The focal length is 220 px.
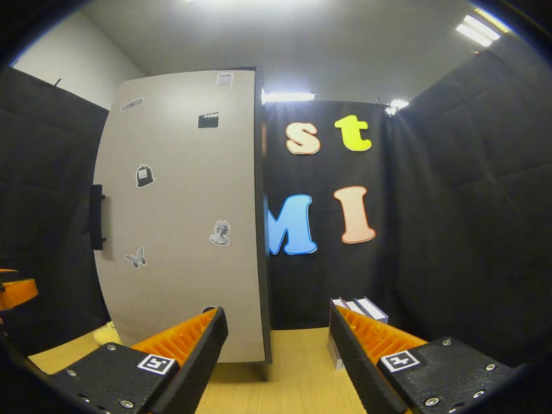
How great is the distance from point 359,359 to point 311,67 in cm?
269.4

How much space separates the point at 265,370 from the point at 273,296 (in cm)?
45.4

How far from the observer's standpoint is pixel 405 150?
95.6 centimetres

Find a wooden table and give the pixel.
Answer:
(276,410)

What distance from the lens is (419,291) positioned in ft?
2.363

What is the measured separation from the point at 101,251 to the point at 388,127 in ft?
4.821

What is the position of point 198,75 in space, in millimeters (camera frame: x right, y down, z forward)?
(-196, -381, 429)

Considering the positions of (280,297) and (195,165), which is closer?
(195,165)

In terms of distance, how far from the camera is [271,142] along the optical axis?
3.665 feet

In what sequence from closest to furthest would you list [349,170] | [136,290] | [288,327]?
[136,290]
[288,327]
[349,170]

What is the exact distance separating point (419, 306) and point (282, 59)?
265.2 centimetres

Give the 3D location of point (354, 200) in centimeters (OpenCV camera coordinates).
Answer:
(38.3, -3.9, 100.6)

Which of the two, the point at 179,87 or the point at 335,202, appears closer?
the point at 179,87

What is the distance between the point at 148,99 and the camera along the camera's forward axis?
40.0 centimetres

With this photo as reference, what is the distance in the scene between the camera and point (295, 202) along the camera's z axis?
1.014 m

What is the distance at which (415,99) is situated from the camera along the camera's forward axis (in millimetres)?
881

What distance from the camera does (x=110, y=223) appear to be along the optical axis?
349mm

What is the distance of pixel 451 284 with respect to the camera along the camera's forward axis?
58.0 centimetres
